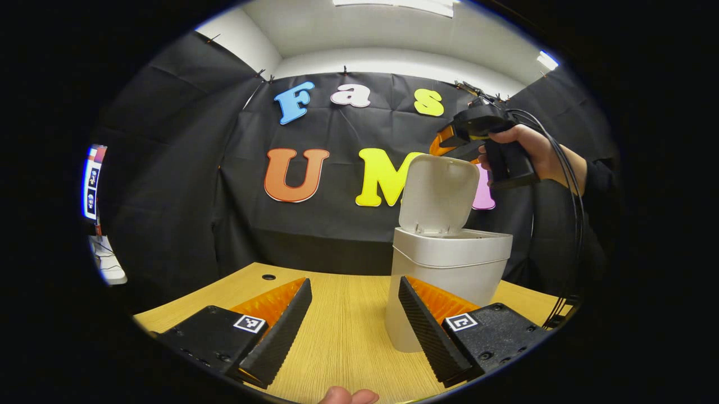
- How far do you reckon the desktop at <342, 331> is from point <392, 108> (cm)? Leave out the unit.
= 103.7
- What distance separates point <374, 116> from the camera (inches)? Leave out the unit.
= 30.8
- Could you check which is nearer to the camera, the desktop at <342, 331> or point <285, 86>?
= desktop at <342, 331>
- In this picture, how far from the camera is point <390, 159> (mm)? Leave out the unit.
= 758
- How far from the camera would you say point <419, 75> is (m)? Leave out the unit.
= 0.804
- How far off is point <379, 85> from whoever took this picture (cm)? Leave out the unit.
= 79.8
